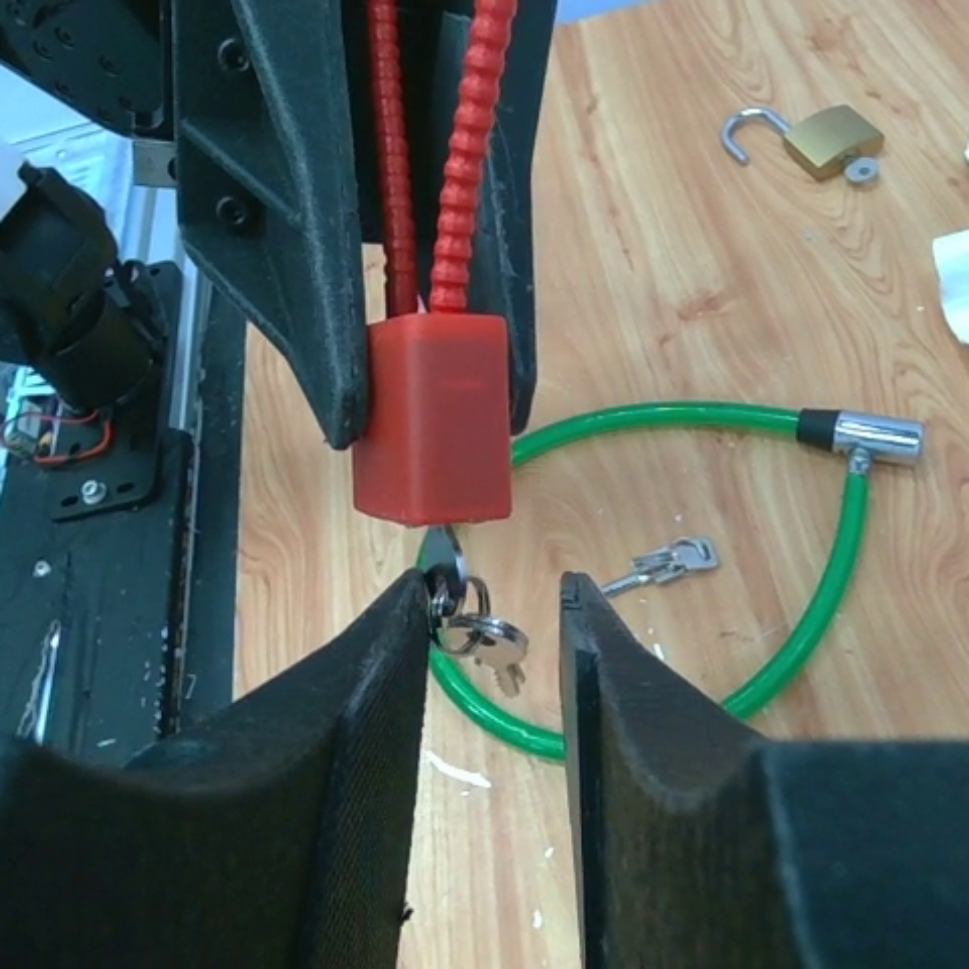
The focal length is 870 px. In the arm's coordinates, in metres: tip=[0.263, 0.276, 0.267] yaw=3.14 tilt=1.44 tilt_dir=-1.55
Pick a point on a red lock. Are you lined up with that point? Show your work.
Red lock: at (431, 453)
Spot straight below the gripper: (498, 592)
Error right in the image ≈ -0.004 m
Error up in the image ≈ 0.007 m
Image right, in the arm's axes = (cos(yaw), sin(yaw)) = (cos(3.14), sin(3.14)) = (-1.000, 0.002)
Image up, in the arm's axes = (-sin(yaw), cos(yaw)) = (-0.002, -1.000)
Move = error right × image right + error up × image up = -0.004 × (-1.000, 0.002) + 0.007 × (-0.002, -1.000) = (0.004, -0.007) m
Goal = tip + move = (0.263, 0.276) + (0.004, -0.007) = (0.267, 0.269) m
Length of the move = √(0.004² + (-0.007)²) = 0.008 m
Lined up (within 0.02 m)? 0.008 < 0.02, so yes
